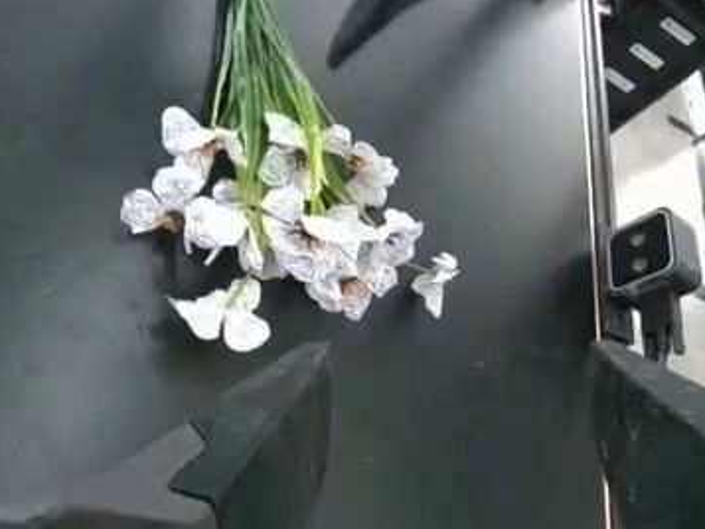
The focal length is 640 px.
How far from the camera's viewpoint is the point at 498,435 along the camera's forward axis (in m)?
0.294

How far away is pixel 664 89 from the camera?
28.84 inches

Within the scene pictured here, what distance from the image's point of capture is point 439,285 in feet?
1.025

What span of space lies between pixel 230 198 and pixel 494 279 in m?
0.149

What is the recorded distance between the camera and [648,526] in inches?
3.23

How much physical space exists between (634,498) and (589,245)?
32.8cm

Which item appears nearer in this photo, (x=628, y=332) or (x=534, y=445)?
(x=534, y=445)

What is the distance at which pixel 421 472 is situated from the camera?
10.54 inches

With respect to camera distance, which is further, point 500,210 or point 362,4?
point 500,210

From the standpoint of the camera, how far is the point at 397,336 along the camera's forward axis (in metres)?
0.292

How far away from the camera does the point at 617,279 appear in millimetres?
368

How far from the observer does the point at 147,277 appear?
24.9 centimetres

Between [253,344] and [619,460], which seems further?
[253,344]

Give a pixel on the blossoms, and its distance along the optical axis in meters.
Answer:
(275, 227), 0.254 meters

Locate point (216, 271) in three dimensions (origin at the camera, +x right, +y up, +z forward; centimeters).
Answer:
(-5.4, -0.3, 26.3)

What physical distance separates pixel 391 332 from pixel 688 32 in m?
0.600

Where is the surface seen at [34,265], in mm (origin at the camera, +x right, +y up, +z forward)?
(-110, 0, 232)

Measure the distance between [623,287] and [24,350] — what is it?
0.988 ft
